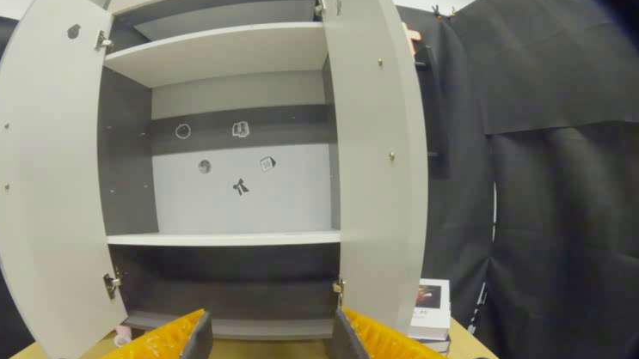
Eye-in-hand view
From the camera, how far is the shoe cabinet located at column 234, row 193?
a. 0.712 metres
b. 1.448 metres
a. 0.712 metres

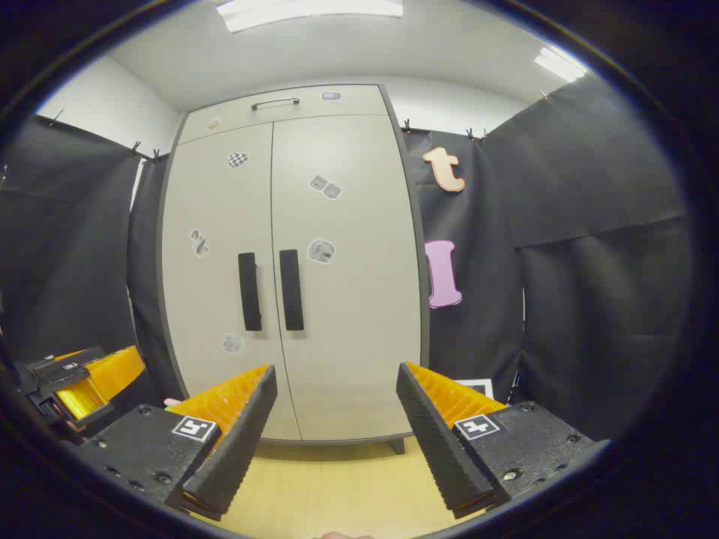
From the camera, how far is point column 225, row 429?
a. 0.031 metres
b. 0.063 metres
b. 0.063 metres

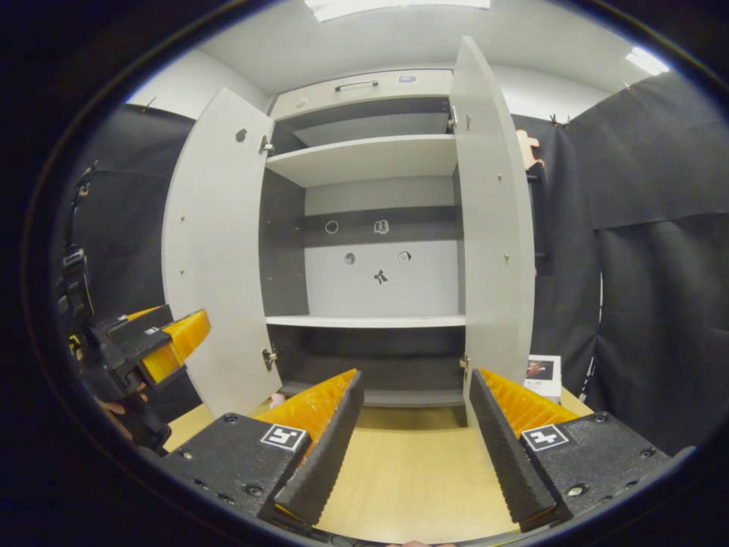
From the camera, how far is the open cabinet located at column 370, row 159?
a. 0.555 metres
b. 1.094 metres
a. 0.555 metres

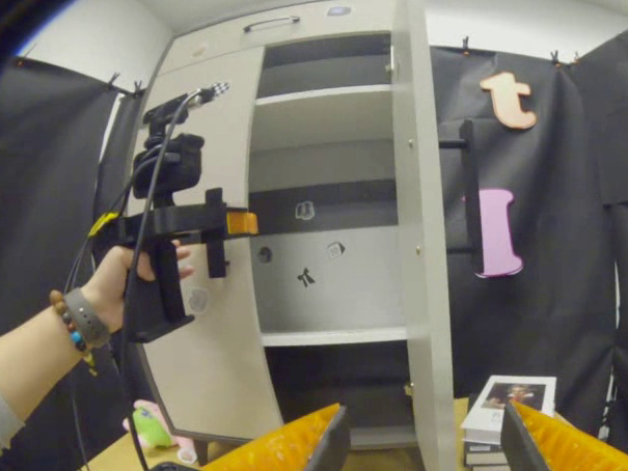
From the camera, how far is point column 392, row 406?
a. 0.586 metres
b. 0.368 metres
a. 0.586 metres

